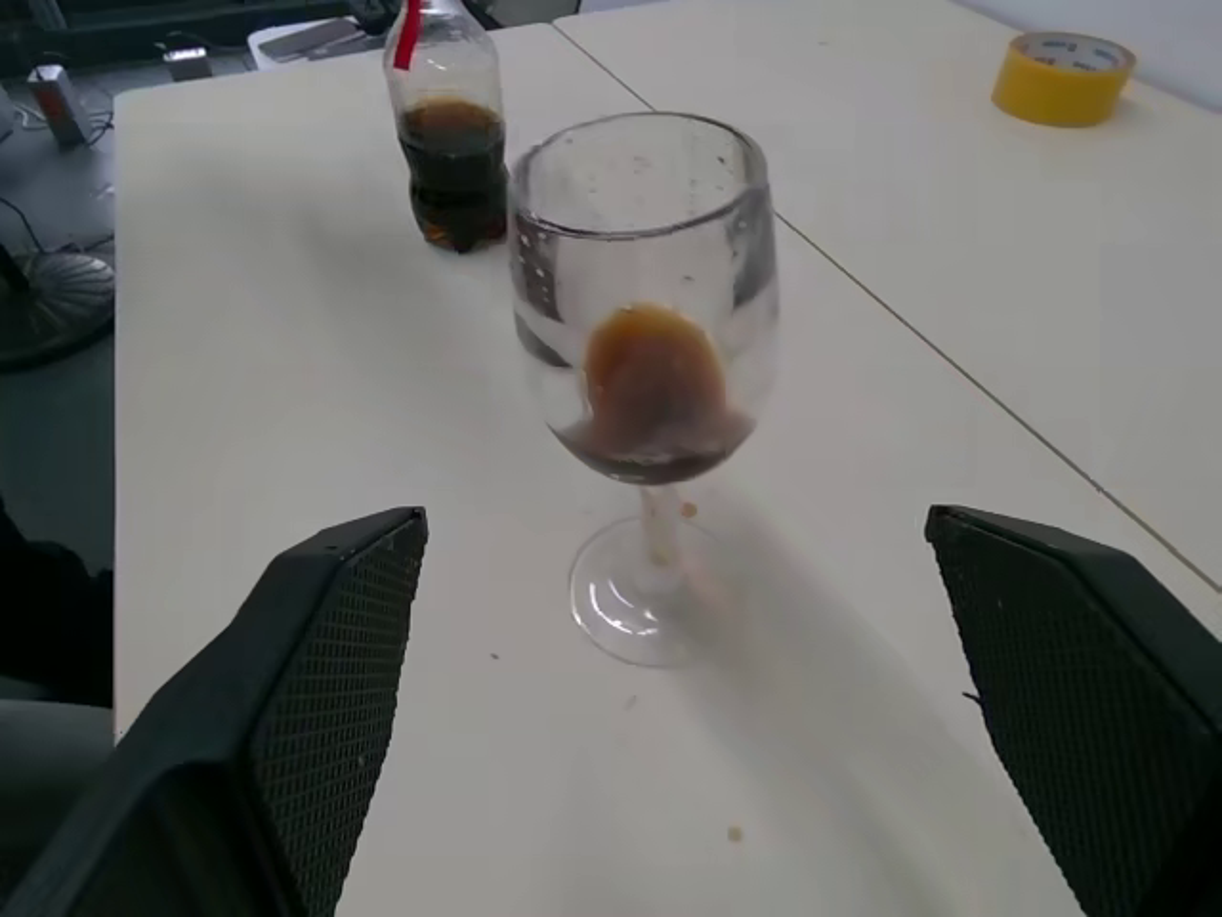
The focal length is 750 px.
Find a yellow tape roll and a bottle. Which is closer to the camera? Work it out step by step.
Yellow tape roll: pixel (1062, 77), depth ≈ 50.0 cm
Bottle: pixel (443, 71), depth ≈ 37.7 cm
Depths: 37.7 < 50.0
Closer: bottle
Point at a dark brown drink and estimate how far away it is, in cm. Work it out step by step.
Pixel: (451, 138)
Edges: (444, 97), (473, 247)
Apparent span = √((473 − 444)² + (247 − 97)²) = 153 px
Real span ≈ 7.9 cm
Distance from the camera = focal length × real span / apparent span = 750 × 7.9 / 153 = 38.7 cm
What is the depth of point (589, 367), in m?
0.17
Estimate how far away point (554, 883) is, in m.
0.21
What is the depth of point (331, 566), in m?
0.07
